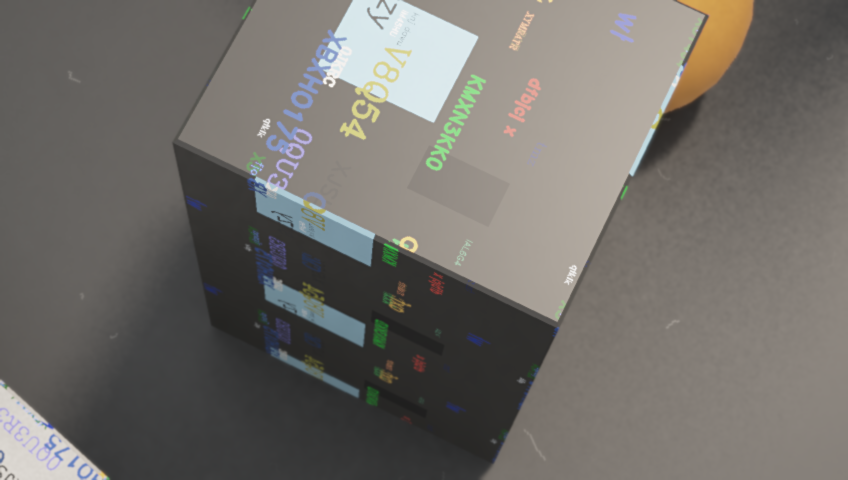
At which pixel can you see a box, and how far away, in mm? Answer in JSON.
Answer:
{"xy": [421, 187], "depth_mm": 332}

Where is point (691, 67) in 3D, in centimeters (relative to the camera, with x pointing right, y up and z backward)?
(6.3, 4.0, -43.7)

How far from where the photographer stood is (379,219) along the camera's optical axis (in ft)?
1.082

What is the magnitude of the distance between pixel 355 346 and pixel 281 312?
18 mm

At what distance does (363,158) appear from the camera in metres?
0.333

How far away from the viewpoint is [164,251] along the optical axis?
0.460 metres

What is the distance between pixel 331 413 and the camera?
45.0 cm

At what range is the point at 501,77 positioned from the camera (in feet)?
1.112

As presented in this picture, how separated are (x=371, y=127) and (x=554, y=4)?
42mm

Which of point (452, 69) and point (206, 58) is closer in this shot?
point (452, 69)

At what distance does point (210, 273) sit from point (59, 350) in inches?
2.51

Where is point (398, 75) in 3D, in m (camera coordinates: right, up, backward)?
(-0.005, 0.030, -0.338)

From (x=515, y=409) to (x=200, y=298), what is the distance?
0.333ft

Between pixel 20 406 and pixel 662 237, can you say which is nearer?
pixel 20 406

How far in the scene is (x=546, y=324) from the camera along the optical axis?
327 mm

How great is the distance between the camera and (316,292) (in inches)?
14.96

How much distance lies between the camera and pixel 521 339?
0.343 metres

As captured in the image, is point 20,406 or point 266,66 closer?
point 266,66
